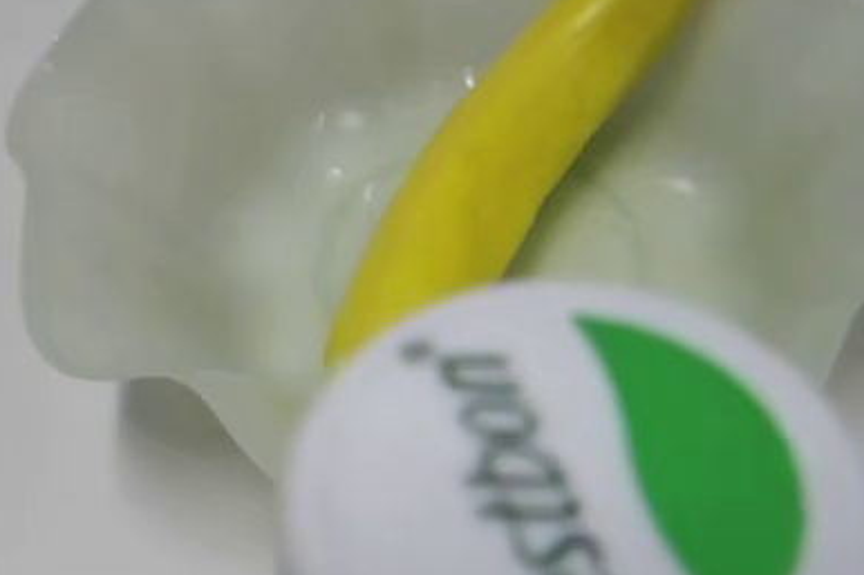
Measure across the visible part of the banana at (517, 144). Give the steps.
Actual span: about 3.2 cm
Edges: (460, 103), (562, 176)
Span in pixels = sqrt((562 - 460)^2 + (176 - 103)^2) = 125 px
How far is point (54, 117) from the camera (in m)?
0.260
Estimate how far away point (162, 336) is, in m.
0.242
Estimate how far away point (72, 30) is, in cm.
27.1
